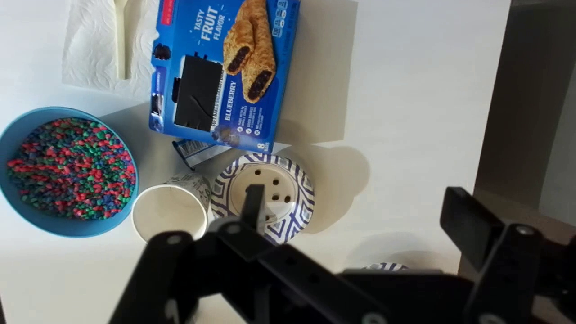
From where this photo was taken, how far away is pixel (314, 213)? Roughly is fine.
528 mm.
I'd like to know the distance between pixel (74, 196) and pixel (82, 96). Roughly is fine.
140 mm.
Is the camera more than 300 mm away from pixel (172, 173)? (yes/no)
Yes.
